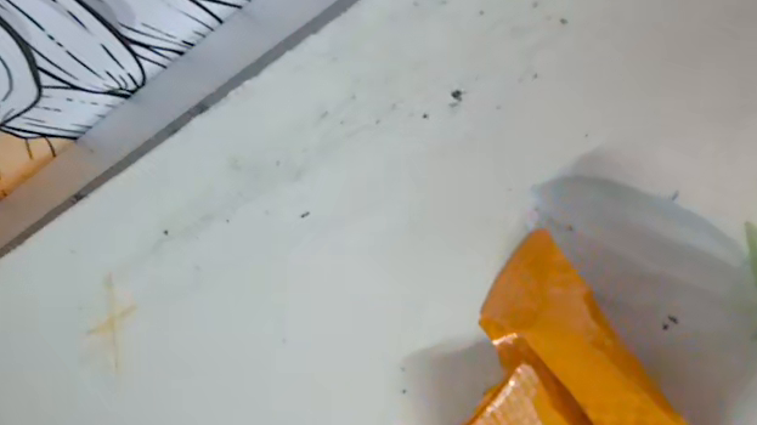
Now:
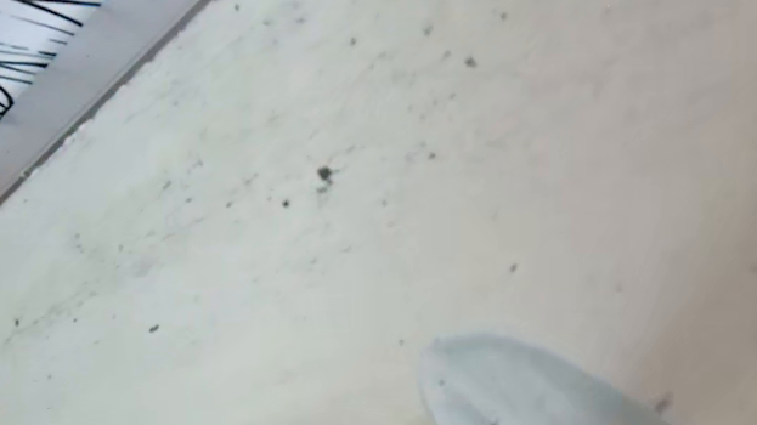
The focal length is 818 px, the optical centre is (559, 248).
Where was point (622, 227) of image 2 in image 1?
[654, 104]
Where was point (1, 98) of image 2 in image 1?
[138, 78]
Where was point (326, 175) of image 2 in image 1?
[457, 95]
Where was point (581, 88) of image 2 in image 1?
[631, 31]
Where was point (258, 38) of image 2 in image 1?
[406, 14]
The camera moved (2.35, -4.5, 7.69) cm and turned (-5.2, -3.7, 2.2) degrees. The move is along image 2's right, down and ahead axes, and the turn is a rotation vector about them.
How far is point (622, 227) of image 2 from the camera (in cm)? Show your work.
In image 1: (654, 104)
Lens distortion: small, but non-square pixels can throw off triangulation
Depth ≈ 10.0 cm
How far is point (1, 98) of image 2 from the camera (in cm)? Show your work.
In image 1: (138, 78)
Lens distortion: small, but non-square pixels can throw off triangulation
Depth ≈ 25.8 cm
